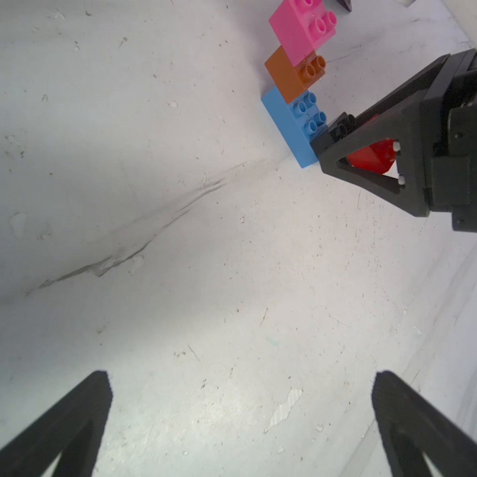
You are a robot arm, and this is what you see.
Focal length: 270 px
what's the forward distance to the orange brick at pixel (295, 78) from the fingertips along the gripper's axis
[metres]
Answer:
roughly 0.15 metres
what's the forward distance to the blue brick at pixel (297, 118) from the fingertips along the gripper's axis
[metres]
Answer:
roughly 0.16 metres
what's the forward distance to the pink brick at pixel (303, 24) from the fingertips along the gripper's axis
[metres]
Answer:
roughly 0.14 metres
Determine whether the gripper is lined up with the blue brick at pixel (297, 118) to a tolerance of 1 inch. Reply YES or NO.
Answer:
NO
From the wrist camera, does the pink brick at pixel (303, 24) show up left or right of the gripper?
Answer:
right
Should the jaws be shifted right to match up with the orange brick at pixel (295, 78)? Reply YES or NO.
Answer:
YES
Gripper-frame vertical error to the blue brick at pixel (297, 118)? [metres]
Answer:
up: 0.07 metres
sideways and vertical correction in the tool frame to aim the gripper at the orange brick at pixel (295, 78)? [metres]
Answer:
right: 0.03 metres and up: 0.09 metres
